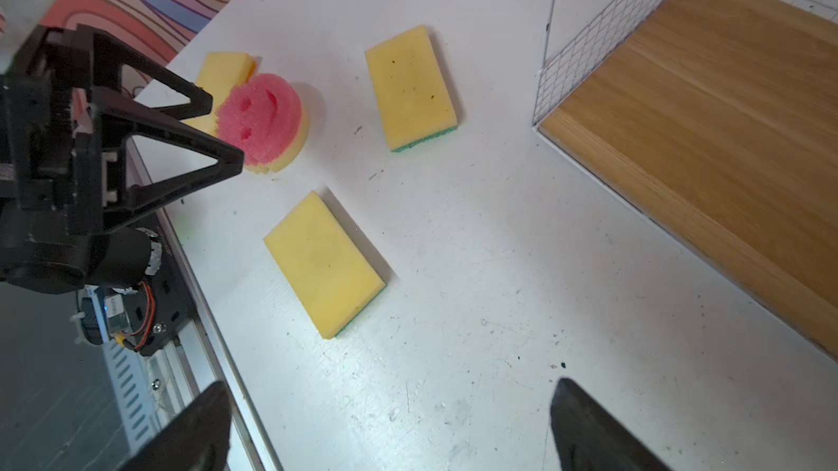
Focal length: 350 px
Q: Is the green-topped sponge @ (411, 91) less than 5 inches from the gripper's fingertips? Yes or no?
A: No
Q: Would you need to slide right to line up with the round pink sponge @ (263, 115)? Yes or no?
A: No
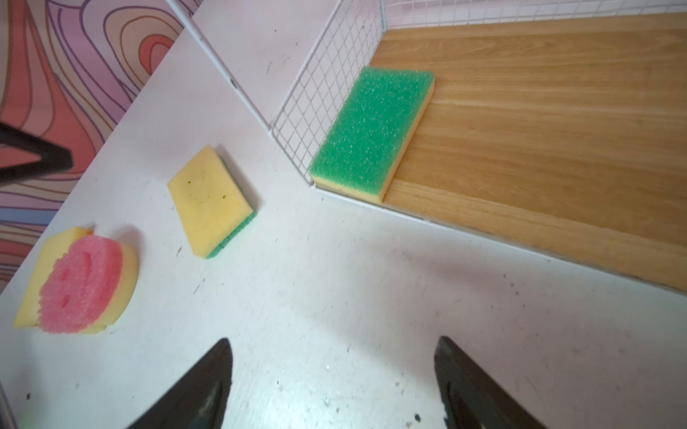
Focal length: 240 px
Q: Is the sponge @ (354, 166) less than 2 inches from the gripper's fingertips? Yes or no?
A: No
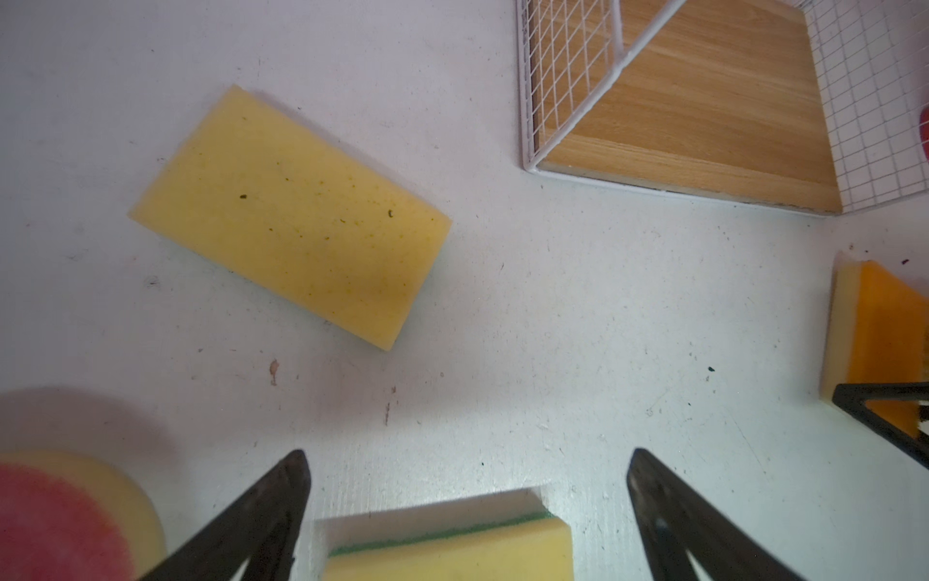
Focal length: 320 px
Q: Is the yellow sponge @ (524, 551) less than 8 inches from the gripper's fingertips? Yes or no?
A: Yes
